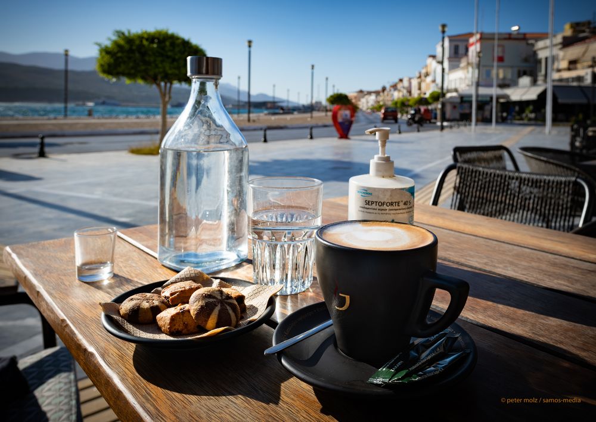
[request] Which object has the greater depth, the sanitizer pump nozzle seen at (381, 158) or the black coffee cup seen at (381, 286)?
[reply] sanitizer pump nozzle
